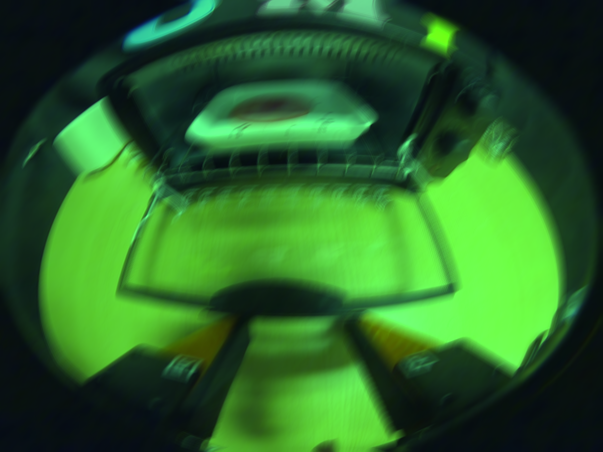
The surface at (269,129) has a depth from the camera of 14.7 cm.
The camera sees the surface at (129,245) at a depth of 17.2 cm.
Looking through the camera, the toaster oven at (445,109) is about 10.8 cm away.
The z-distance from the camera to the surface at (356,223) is 18.0 cm.
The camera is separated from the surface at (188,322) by 13.6 cm.
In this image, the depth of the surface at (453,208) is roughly 19.9 cm.
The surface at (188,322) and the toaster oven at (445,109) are 29.4 cm apart.
